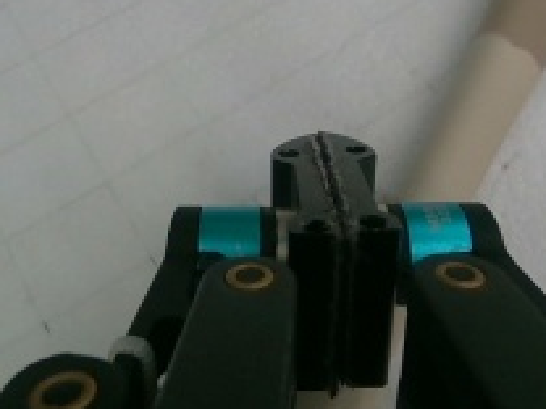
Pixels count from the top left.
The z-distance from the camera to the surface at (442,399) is 0.062 m.
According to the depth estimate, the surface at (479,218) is 0.075 m from the camera.
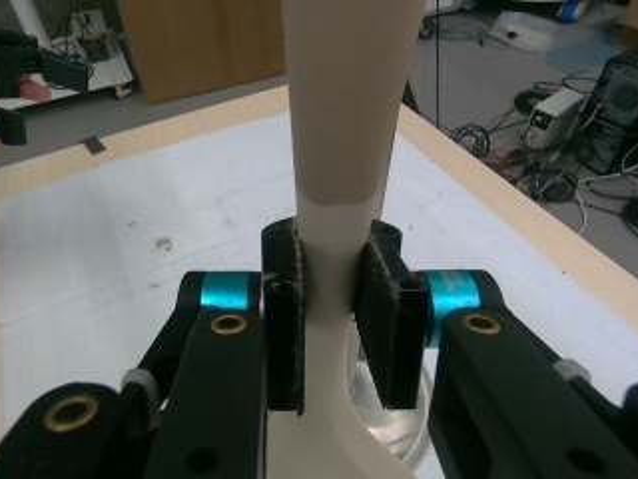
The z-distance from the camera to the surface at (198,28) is 1.828 m.
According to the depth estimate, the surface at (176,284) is 0.416 m from the camera.
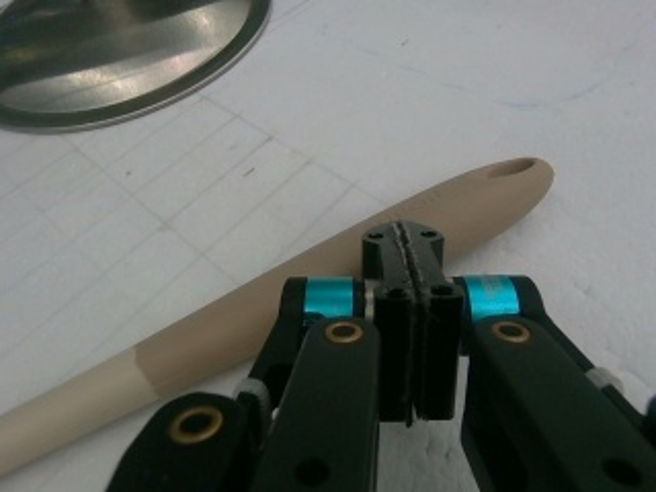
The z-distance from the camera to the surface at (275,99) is 0.175 m.
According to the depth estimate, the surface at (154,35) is 0.201 m from the camera.
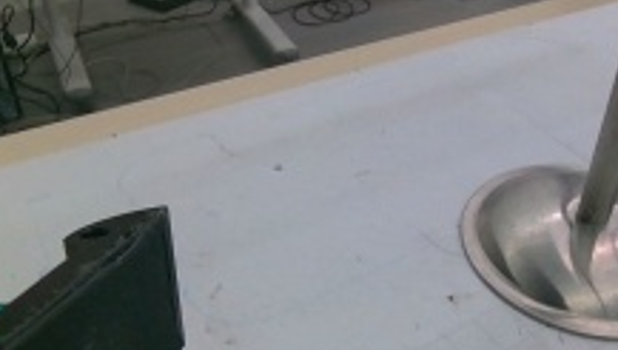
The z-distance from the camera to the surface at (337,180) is 0.410 m.
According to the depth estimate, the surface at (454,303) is 0.319 m from the camera.
